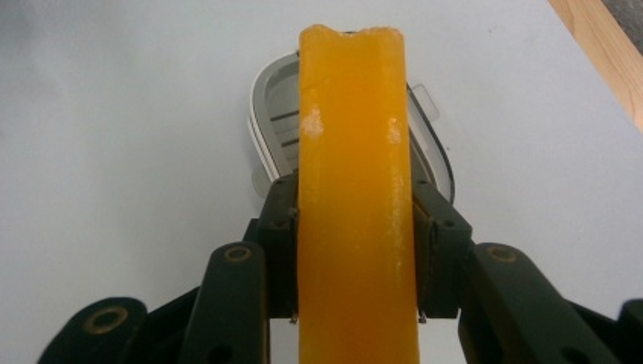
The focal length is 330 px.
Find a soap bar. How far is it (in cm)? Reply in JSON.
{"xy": [355, 263], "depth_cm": 8.0}
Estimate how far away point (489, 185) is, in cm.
22.4
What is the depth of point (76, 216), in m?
0.216
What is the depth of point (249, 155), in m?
0.225
